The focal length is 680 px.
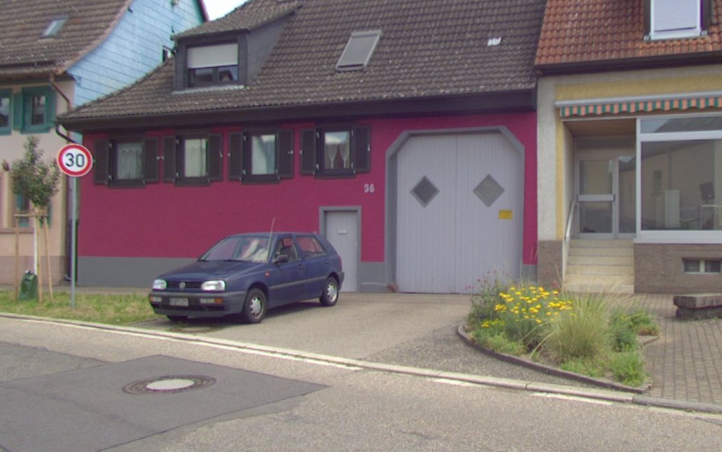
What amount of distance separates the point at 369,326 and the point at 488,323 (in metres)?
1.83

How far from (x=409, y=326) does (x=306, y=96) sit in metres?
7.86

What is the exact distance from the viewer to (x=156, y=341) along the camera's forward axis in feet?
31.9

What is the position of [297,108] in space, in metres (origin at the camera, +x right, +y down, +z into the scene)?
(-1.45, -2.66, 16.02)

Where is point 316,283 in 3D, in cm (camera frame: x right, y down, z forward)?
(-80, 101, 1253)

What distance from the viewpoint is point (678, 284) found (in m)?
13.1

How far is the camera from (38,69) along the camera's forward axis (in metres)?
20.0

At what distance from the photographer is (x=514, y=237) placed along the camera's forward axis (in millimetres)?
14889

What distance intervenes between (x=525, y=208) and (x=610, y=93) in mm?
2946

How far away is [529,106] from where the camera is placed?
14.3m

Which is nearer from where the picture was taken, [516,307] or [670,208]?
[516,307]

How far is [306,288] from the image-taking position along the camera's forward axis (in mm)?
12134

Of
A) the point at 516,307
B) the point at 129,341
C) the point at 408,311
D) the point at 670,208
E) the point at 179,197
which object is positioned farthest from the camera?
the point at 179,197

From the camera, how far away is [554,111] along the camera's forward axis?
47.0ft

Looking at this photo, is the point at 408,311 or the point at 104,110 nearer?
the point at 408,311

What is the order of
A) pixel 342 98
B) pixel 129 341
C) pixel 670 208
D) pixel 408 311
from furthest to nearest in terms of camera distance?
pixel 342 98
pixel 670 208
pixel 408 311
pixel 129 341

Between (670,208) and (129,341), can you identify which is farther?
(670,208)

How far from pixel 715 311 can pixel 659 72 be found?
18.8 ft

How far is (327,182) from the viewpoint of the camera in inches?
652

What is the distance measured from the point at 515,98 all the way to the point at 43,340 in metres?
9.70

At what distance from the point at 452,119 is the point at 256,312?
6.87m

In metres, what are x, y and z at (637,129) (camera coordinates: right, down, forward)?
(5.73, -1.94, 13.52)

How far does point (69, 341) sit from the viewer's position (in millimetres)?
9765
